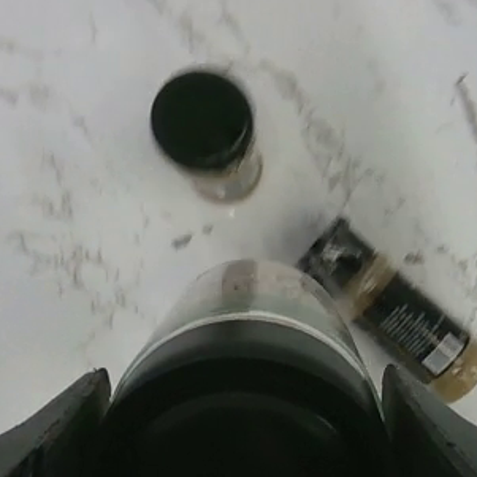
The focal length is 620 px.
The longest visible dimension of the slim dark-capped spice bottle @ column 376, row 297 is 10 cm.
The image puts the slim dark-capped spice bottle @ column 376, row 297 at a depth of 30 cm.
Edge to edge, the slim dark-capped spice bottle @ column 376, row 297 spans 3 cm.
